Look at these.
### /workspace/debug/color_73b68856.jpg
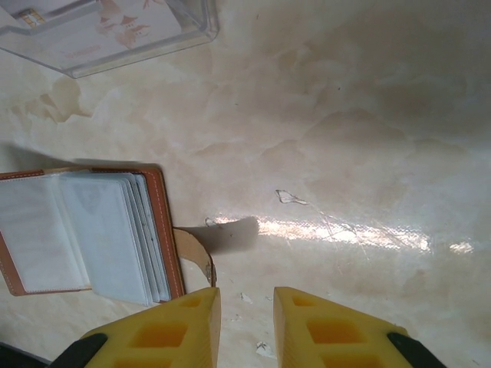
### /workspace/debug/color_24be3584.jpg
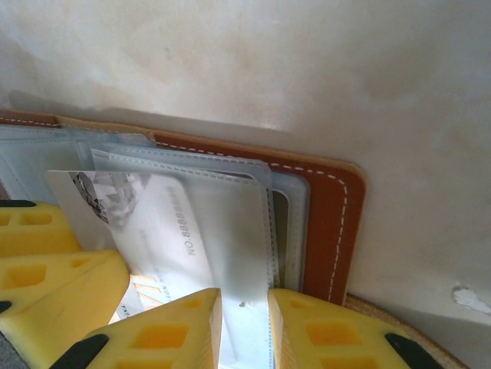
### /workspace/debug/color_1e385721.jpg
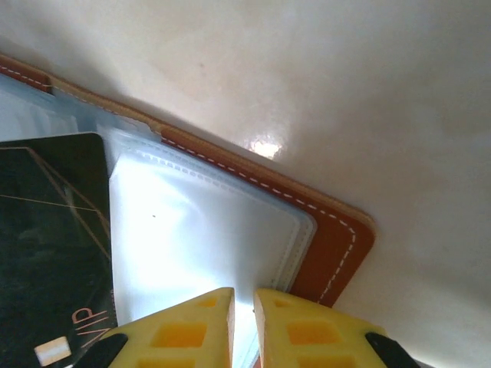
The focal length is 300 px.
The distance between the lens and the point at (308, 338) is 7.1 cm.
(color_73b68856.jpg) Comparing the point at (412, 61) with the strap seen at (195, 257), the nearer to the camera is the point at (412, 61).
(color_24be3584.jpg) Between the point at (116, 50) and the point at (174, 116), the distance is 2.3 cm.
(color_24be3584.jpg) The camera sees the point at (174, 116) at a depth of 8.3 cm.
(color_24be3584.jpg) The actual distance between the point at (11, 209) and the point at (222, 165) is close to 9.4 cm.
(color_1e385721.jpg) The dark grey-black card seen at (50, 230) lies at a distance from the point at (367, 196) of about 8.4 cm.
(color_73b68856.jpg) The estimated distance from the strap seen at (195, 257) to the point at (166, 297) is 4.6 cm.
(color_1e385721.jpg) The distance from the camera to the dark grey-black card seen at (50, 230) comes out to 8.4 cm.
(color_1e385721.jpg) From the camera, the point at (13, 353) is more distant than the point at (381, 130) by 3.5 cm.
